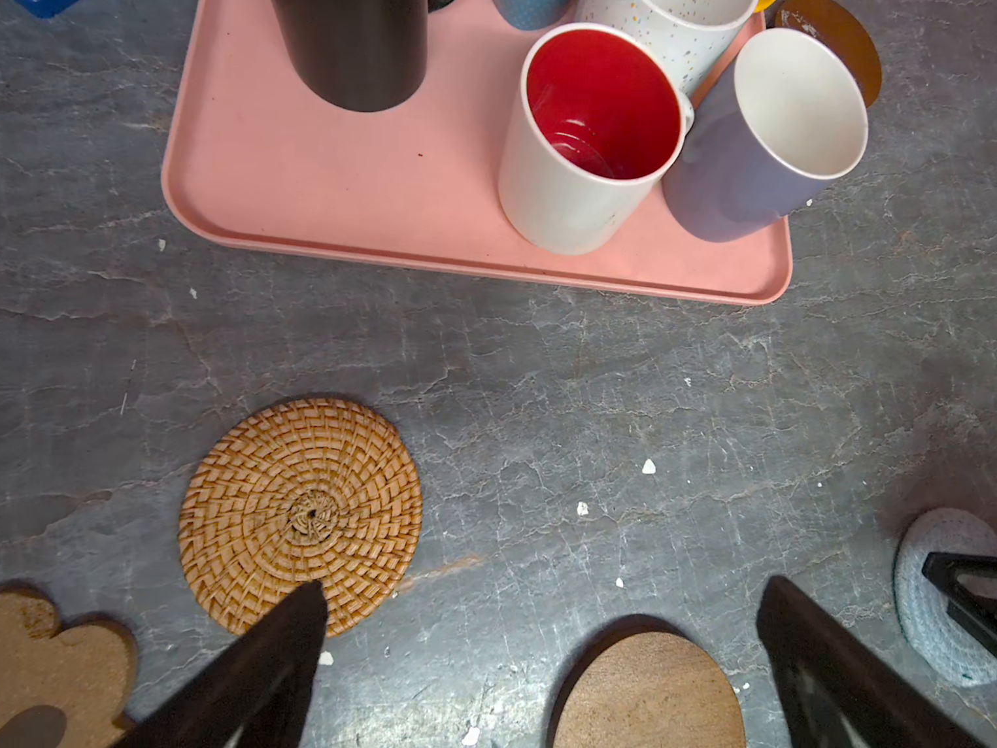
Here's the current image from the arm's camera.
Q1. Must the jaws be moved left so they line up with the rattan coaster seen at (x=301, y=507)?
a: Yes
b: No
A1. a

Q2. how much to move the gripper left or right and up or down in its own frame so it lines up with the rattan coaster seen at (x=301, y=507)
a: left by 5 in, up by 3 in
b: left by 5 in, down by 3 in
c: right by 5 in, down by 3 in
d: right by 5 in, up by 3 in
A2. b

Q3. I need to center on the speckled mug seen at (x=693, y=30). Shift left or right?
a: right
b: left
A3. a

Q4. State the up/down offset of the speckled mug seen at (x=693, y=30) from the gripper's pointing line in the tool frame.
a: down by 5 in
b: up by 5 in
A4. b

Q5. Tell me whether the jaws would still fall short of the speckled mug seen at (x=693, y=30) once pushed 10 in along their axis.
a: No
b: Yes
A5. a

